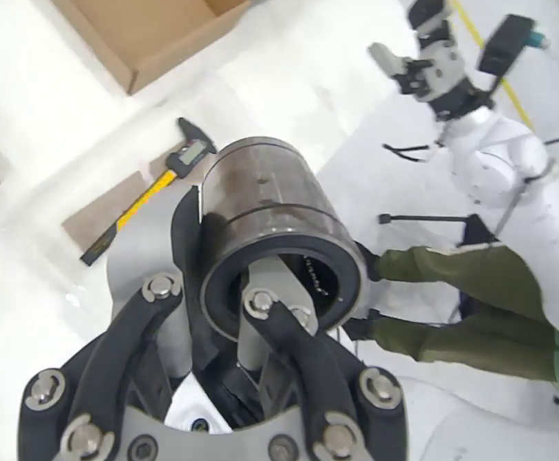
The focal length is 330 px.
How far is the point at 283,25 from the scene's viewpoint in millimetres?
563

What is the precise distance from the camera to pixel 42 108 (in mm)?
348

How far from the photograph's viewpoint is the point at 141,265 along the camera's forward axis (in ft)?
0.32

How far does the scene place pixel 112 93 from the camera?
0.40m

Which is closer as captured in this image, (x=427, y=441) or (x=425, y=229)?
(x=427, y=441)

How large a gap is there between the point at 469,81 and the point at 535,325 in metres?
0.79

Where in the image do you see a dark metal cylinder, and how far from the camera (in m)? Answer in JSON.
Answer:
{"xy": [275, 209], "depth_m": 0.111}

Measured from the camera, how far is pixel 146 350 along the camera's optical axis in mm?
79

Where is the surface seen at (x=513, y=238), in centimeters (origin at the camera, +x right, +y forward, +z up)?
(34.6, 53.8, -1.2)

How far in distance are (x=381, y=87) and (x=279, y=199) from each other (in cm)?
67.1

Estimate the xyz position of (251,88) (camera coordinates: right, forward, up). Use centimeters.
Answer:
(-4.4, 51.6, 22.6)

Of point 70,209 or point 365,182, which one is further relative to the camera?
point 365,182

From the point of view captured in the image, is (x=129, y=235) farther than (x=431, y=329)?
No

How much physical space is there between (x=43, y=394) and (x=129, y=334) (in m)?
0.02

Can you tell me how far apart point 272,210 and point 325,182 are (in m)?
1.48

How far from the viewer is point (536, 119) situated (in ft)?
8.96

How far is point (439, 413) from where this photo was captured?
479 millimetres

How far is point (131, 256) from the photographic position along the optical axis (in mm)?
98
